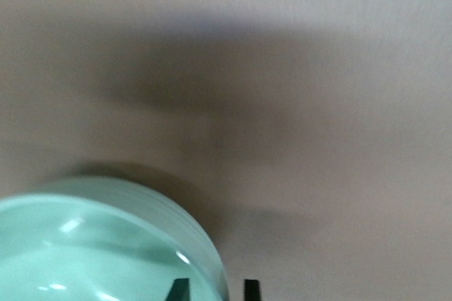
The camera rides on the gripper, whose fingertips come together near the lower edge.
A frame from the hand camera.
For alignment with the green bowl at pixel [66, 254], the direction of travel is left.
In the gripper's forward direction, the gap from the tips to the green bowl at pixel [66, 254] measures 0.026m.
